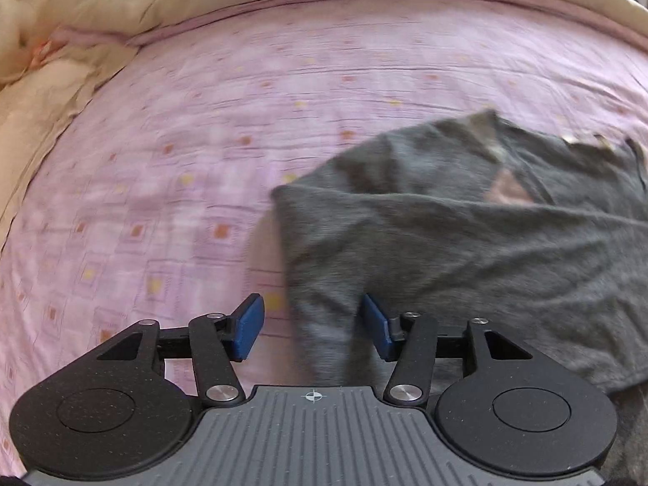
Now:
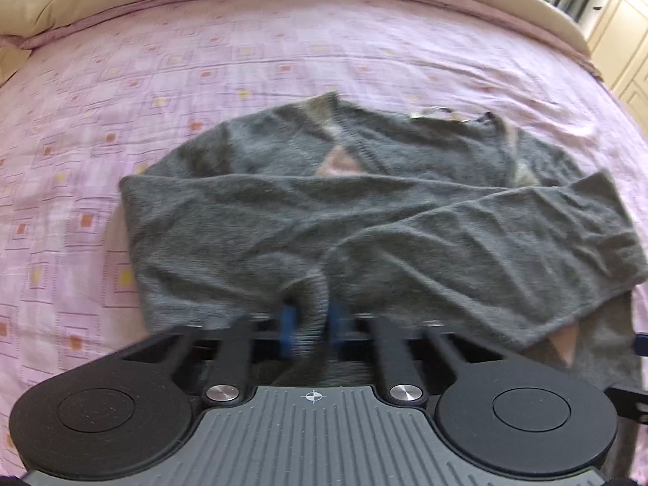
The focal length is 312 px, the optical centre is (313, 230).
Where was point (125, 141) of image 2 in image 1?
[265, 145]
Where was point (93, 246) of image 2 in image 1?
[229, 261]
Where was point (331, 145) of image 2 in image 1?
[497, 168]
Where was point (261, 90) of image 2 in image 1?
[413, 100]
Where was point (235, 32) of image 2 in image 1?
[368, 35]
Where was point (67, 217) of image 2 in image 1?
[196, 224]
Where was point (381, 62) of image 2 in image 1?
[524, 76]
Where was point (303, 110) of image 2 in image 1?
[464, 126]
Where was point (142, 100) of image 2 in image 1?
[279, 102]
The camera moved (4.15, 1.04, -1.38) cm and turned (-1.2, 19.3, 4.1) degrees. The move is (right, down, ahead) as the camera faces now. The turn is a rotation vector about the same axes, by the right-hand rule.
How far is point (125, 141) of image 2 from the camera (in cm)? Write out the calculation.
In image 1: (265, 145)
Lens distortion: too large to triangulate
Estimated depth ~ 22.1 cm
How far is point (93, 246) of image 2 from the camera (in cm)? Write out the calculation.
In image 1: (229, 261)
Lens distortion: too large to triangulate
Estimated depth ~ 17.4 cm
